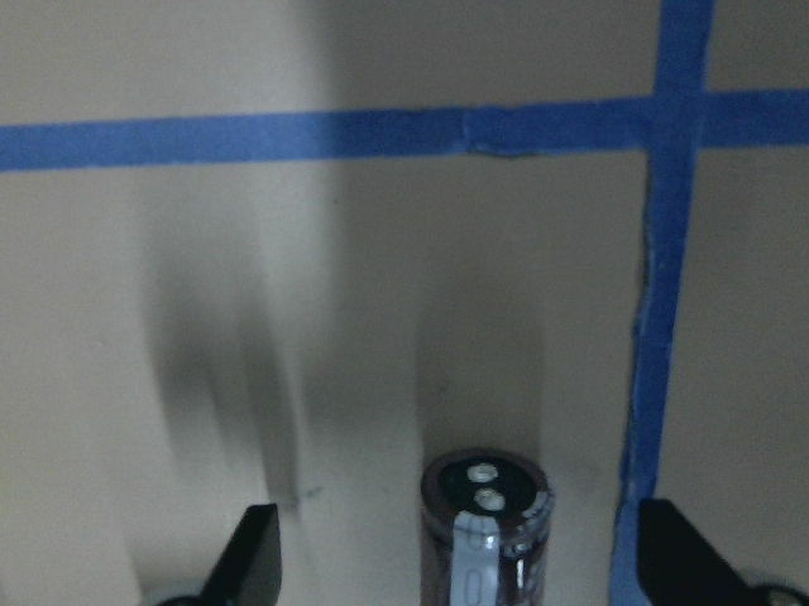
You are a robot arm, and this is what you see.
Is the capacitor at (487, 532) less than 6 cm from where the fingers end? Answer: Yes.
